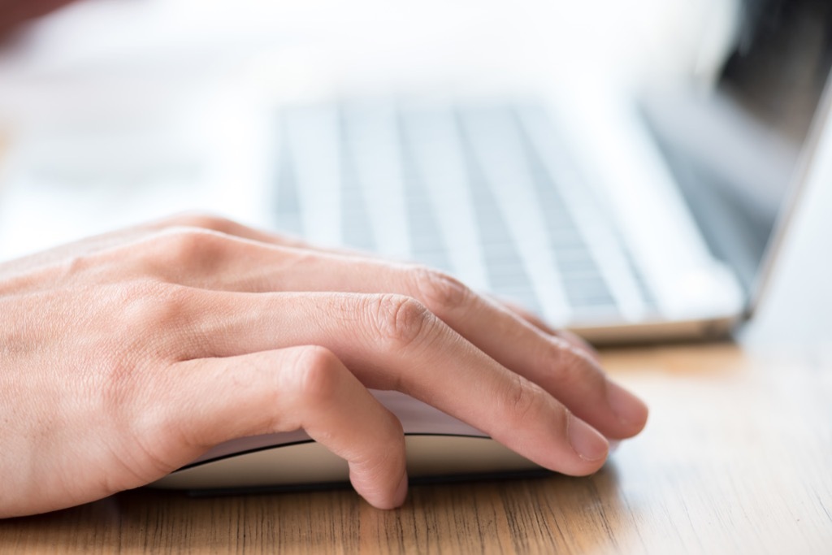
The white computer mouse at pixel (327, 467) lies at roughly 31 centimetres from the camera.
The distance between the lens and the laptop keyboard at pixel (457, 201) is 48 centimetres.
